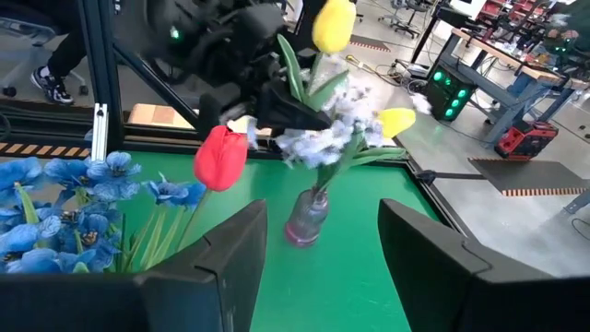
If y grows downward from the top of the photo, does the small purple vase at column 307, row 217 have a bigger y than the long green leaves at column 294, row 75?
Yes
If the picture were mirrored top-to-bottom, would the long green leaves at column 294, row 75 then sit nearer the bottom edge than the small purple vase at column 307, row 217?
Yes
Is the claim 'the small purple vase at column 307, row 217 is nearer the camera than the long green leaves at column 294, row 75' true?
No
